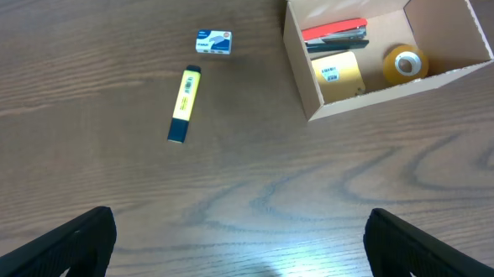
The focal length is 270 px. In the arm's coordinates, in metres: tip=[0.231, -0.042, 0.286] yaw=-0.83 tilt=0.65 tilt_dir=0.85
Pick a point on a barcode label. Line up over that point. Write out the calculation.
Barcode label: at (331, 74)
Where the gripper would land: (253, 188)
Error right in the picture ≈ 0.110 m
Error up in the picture ≈ 0.161 m
Picture right, in the arm's axes = (cos(yaw), sin(yaw)) = (cos(-0.83), sin(-0.83)) = (0.675, -0.738)
Picture up, in the arm's axes = (-sin(yaw), cos(yaw)) = (0.738, 0.675)
Move = error right * picture right + error up * picture up = 0.110 * (0.675, -0.738) + 0.161 * (0.738, 0.675) = (0.193, 0.027) m
Target = tip + move = (0.231, -0.042) + (0.193, 0.027) = (0.424, -0.015) m
Distance to move = sqrt(0.193^2 + 0.027^2) = 0.195 m
Already lined up (within 0.02 m)? 0.195 >= 0.02, so no
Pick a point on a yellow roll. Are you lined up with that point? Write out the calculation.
Yellow roll: at (406, 65)
Where the gripper would land: (253, 188)
Error right in the picture ≈ 0.212 m
Error up in the picture ≈ 0.169 m
Picture right, in the arm's axes = (cos(yaw), sin(yaw)) = (cos(-0.83), sin(-0.83)) = (0.675, -0.738)
Picture up, in the arm's axes = (-sin(yaw), cos(yaw)) = (0.738, 0.675)
Move = error right * picture right + error up * picture up = 0.212 * (0.675, -0.738) + 0.169 * (0.738, 0.675) = (0.268, -0.042) m
Target = tip + move = (0.231, -0.042) + (0.268, -0.042) = (0.499, -0.084) m
Distance to move = sqrt(0.268^2 + (-0.042)^2) = 0.271 m
Lined up (within 0.02 m)? 0.271 >= 0.02, so no
